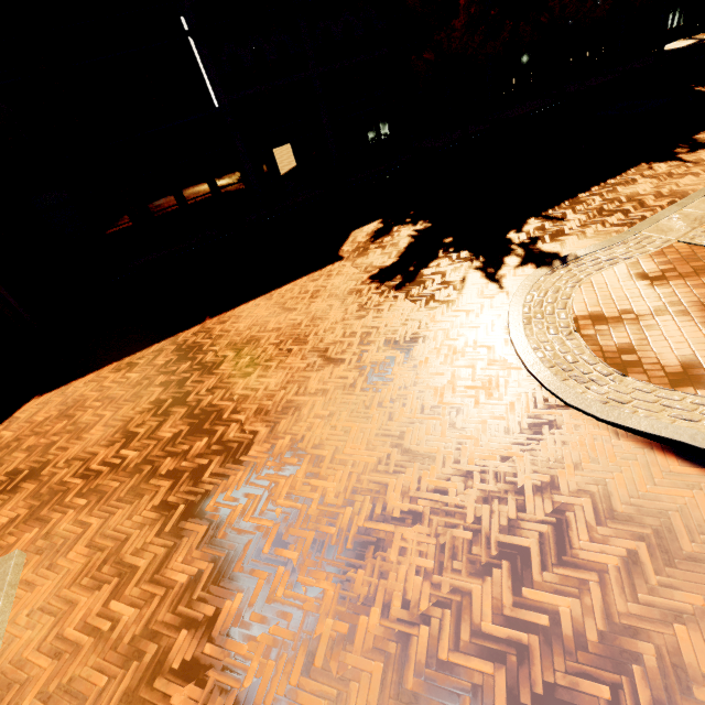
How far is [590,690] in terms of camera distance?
8.38 feet

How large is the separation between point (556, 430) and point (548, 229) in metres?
5.88

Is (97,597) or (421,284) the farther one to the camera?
(421,284)

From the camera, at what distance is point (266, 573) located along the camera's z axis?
12.3ft

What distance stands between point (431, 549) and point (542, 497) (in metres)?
1.28

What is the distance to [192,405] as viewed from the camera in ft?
20.6

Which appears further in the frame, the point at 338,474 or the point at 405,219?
the point at 405,219

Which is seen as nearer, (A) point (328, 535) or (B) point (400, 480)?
(A) point (328, 535)

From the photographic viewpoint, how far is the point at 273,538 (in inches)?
158

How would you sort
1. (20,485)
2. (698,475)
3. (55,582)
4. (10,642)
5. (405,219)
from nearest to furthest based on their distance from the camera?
(698,475) → (10,642) → (55,582) → (20,485) → (405,219)

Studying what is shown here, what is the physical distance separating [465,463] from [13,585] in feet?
18.6

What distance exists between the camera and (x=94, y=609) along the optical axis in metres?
3.88

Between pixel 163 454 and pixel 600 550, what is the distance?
18.7 ft

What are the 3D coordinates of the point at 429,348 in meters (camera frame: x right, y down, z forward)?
(1.29, -0.06, 5.93)

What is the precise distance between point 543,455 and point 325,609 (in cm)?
282

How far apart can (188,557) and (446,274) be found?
265 inches

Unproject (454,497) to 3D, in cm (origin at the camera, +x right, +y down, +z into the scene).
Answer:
(112, 159, 388)

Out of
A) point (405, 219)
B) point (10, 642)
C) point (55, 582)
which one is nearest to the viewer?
point (10, 642)

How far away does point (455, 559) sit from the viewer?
342 centimetres

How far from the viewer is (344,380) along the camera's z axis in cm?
582

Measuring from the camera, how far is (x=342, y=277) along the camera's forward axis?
8875mm

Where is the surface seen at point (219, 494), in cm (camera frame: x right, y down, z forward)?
(-176, 187, 466)

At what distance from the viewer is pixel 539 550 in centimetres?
330
